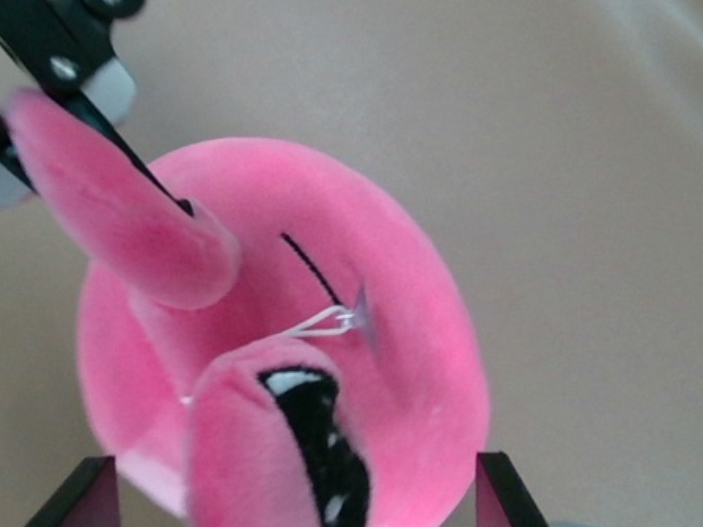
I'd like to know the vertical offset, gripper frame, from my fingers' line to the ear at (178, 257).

Up 5.4 cm.

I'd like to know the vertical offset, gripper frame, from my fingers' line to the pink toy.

Up 2.7 cm.

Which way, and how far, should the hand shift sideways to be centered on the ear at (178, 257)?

Left 3.5 cm.

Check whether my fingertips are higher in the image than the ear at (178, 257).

No.

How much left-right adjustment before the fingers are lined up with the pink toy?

Left 0.5 cm.

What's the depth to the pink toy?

16.5 cm.

